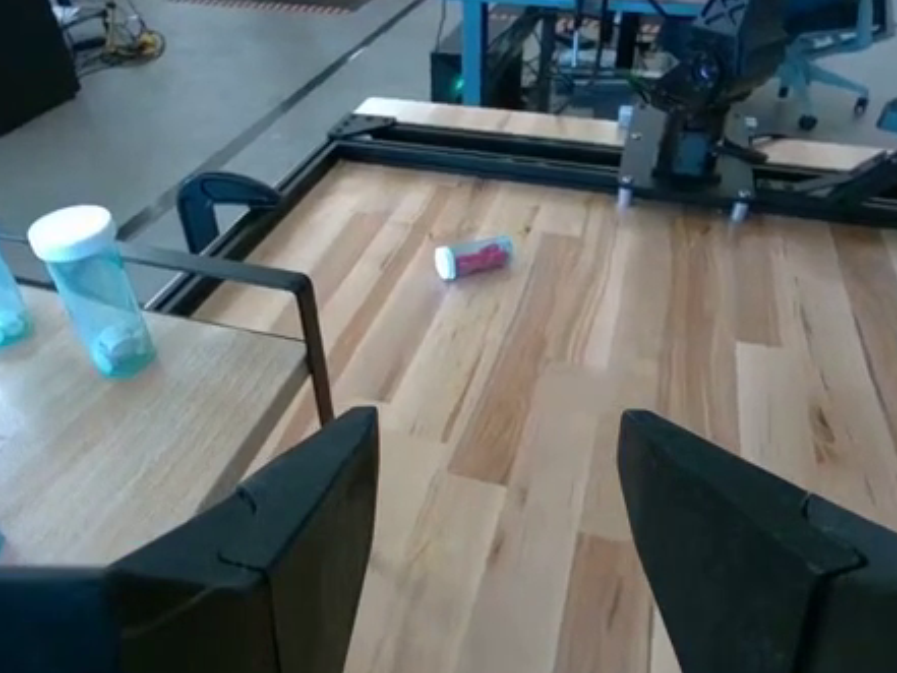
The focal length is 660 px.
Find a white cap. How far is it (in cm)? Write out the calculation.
Location: (74, 232)
Edge pixels: (31, 247), (112, 220)
Size in the image = √((112 - 31)² + (247 - 220)²) = 85 px
Physical size ≈ 2.7 cm
Distance from the camera = focal length × physical size / size in the image = 660 × 2.7 / 85 = 21.0 cm
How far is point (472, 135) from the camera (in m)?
0.729
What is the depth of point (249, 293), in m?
0.536
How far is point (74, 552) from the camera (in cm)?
19.9
